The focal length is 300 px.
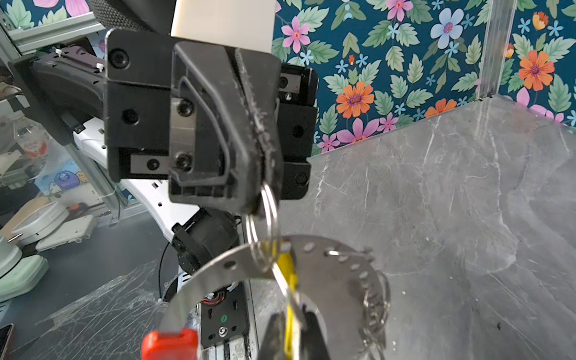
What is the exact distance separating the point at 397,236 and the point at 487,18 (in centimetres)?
59.8

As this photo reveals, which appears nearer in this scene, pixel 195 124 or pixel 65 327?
pixel 195 124

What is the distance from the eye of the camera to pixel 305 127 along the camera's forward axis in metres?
0.165

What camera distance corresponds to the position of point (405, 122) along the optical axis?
2.731 feet

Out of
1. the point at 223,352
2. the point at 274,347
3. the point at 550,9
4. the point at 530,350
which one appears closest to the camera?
the point at 274,347

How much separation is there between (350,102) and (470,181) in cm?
33.0

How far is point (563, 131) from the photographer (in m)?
0.612

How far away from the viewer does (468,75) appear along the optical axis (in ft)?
2.599

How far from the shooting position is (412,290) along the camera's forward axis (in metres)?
0.443

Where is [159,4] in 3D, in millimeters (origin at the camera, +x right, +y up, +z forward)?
(-81, 105, 181)

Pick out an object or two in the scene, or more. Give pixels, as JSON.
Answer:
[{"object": "keyring", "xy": [214, 269]}, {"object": "yellow-tagged key", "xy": [288, 269]}]

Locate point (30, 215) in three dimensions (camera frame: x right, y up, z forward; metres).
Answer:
(-0.594, -0.075, 0.694)

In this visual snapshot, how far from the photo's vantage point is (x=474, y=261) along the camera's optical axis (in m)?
0.454

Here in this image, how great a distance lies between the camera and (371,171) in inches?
25.50

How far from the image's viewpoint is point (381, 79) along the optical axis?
2.434 feet

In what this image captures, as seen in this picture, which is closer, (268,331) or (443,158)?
(268,331)

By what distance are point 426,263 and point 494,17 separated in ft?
2.045

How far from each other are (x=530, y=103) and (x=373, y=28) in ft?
1.407
